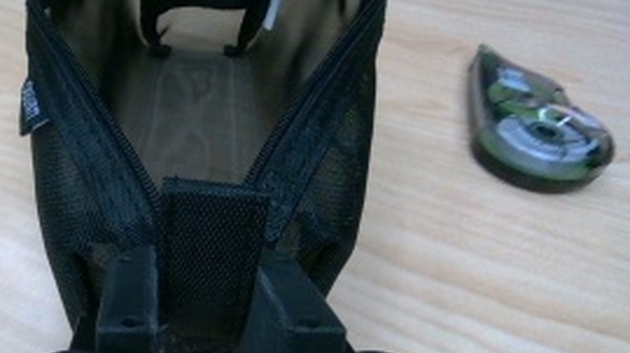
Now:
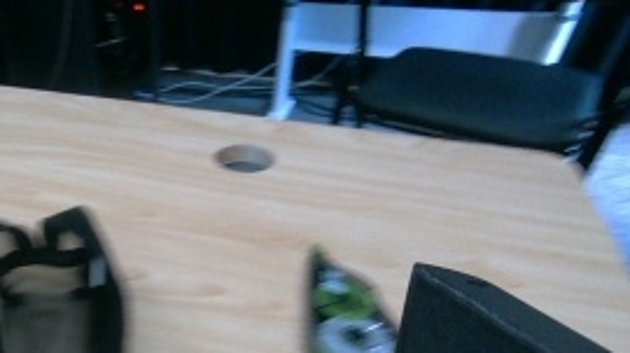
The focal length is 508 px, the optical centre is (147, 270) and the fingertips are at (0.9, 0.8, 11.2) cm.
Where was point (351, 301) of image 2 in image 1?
[536, 100]
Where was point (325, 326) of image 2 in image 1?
[503, 122]
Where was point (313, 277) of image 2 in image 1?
[483, 75]
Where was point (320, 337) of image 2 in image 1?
[498, 133]
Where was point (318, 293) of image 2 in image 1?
[494, 89]
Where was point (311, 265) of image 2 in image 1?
[481, 63]
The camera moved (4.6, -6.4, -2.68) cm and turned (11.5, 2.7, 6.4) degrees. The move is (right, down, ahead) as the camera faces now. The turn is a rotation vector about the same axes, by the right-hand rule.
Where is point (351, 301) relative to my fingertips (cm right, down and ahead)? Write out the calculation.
Match in image 1: (536, 100)
Lens distortion: small
Corrected for the turn = (536, 100) rotated by (-11.5, -2.7, -6.4) degrees = (467, 174)
Parallax in y = 174 − 301 = -127 px
Pixels from centre = 174 − 270 = -96 px
Depth = (focal length × move down − pixels from centre × move ahead) ÷ parallax = (508 × (-6.4) − (-96) × (-2.68)) ÷ (-127) = (-3251.2 − 257.28) ÷ (-127) = -3508.48 ÷ (-127) = 27.6 cm
Right of the camera = (x − centre x) × depth ÷ focal length = (351 − 147) × 27.6 ÷ 508 = 11.1 cm
Down from the camera = (y − centre y) × depth ÷ focal length = (301 − 270) × 27.6 ÷ 508 = 1.7 cm
From the fingertips = (right, down, depth) − fingertips = (11.1, 1.7, 27.6) − (0.9, 0.8, 11.2) = (10.2, 0.9, 16.4) cm
Is that point where the fingertips would close? no
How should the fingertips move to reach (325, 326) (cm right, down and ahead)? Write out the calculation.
Match in image 1: (503, 122)
Lens distortion: small
Corrected for the turn = (503, 122) rotated by (-11.5, -2.7, -6.4) degrees = (443, 196)
Parallax in y = 196 − 326 = -130 px
Pixels from centre = 196 − 270 = -74 px
Depth = (focal length × move down − pixels from centre × move ahead) ÷ parallax = (508 × (-6.4) − (-74) × (-2.68)) ÷ (-130) = (-3251.2 − 198.32) ÷ (-130) = -3449.52 ÷ (-130) = 26.5 cm
Right of the camera = (x − centre x) × depth ÷ focal length = (325 − 147) × 26.5 ÷ 508 = 9.3 cm
Down from the camera = (y − centre y) × depth ÷ focal length = (326 − 270) × 26.5 ÷ 508 = 2.9 cm
From the fingertips = (right, down, depth) − fingertips = (9.3, 2.9, 26.5) − (0.9, 0.8, 11.2) = (8.4, 2.1, 15.3) cm
Is that point where the fingertips would close? no
